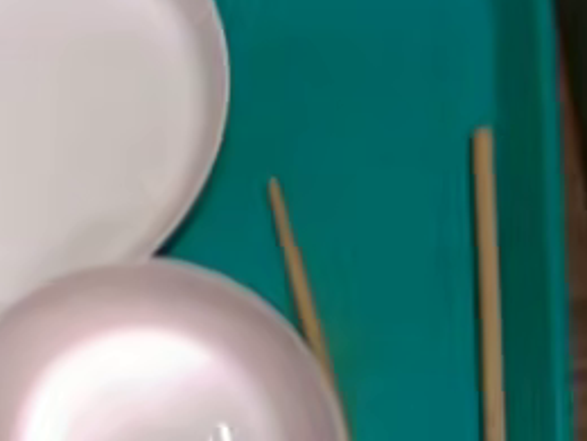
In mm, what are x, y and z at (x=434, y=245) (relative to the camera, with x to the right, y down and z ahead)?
(48, 10, 278)

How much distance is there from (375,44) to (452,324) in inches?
4.40

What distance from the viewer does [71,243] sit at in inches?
10.34

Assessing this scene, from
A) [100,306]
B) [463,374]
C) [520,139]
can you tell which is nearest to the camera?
[100,306]

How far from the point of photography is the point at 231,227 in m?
0.27

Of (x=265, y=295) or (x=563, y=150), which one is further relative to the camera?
(x=563, y=150)

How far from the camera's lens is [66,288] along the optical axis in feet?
0.71

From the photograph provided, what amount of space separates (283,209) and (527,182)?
0.278 ft

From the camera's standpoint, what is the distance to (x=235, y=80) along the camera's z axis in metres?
0.29

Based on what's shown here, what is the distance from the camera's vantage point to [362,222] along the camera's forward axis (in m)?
0.28

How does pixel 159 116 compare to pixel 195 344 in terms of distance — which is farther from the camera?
pixel 159 116

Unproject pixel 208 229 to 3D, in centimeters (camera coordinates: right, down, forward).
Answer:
(-3.2, 0.3, 27.3)

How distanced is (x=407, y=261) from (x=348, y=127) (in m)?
0.06

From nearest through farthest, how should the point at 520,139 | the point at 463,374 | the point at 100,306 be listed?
the point at 100,306
the point at 463,374
the point at 520,139

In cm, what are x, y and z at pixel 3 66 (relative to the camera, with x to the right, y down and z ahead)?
(-11.6, -6.3, 28.4)

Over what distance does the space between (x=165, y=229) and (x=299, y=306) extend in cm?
5.4

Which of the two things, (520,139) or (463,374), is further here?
(520,139)

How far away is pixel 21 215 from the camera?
26.5cm

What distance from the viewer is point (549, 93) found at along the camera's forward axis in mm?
288

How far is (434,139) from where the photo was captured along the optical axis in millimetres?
292

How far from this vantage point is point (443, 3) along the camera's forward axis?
311 millimetres

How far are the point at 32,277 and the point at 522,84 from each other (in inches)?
7.57

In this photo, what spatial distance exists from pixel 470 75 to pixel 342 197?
6.9cm
